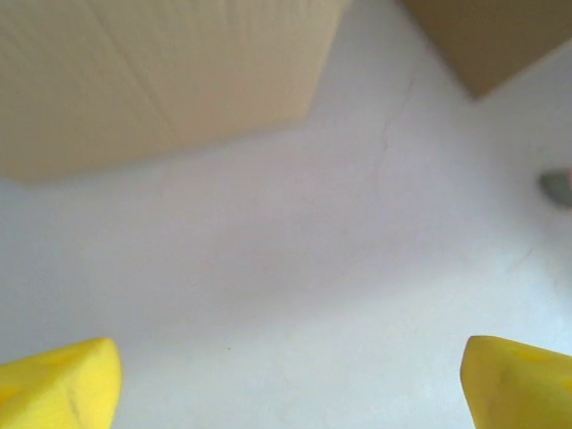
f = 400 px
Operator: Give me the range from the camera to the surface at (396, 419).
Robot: 0.331 m
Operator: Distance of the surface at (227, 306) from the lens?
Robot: 0.323 m
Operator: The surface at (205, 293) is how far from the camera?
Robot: 0.322 m
